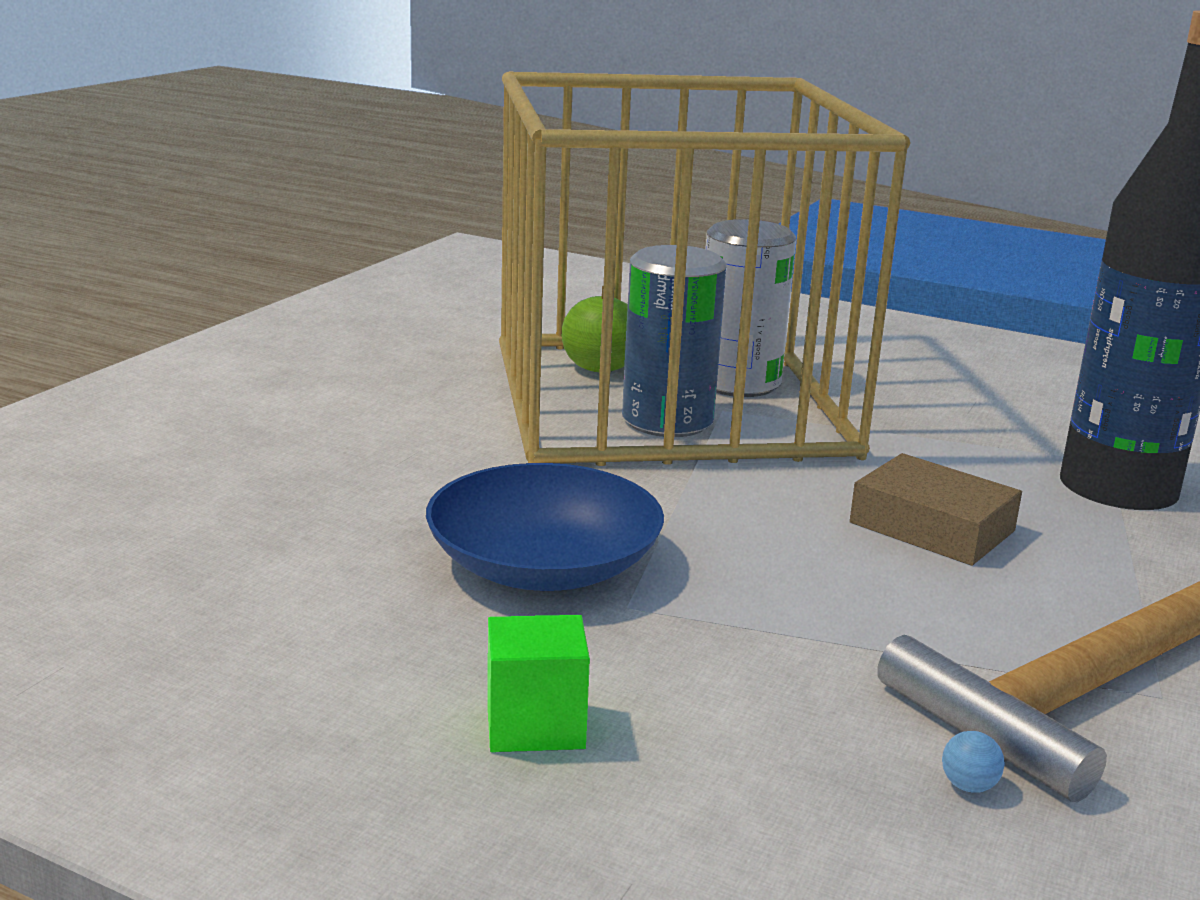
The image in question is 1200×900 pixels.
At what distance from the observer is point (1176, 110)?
2.616 ft

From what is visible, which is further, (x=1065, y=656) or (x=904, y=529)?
(x=904, y=529)

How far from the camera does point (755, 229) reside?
2.762 feet

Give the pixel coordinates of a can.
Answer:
(763, 304)

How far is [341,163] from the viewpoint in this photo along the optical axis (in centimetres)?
460.9

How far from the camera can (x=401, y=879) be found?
1.728ft

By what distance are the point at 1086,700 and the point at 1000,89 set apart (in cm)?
397.1

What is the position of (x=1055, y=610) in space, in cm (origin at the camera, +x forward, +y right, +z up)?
(74.1, 25.0, -8.8)

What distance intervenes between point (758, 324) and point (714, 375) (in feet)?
0.253

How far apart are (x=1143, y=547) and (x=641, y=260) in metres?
0.366

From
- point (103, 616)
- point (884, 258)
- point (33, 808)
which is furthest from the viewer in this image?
point (884, 258)

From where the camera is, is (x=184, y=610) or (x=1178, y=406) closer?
(x=184, y=610)

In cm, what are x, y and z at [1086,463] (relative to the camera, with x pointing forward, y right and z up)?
(87.1, 31.4, -0.9)

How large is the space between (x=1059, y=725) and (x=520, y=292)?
483 mm

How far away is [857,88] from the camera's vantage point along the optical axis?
4.619 m

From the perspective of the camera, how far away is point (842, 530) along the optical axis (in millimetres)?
820

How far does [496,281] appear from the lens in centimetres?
127.0

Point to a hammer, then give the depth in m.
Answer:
(1041,689), 0.630 m

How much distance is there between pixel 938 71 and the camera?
440.4 cm
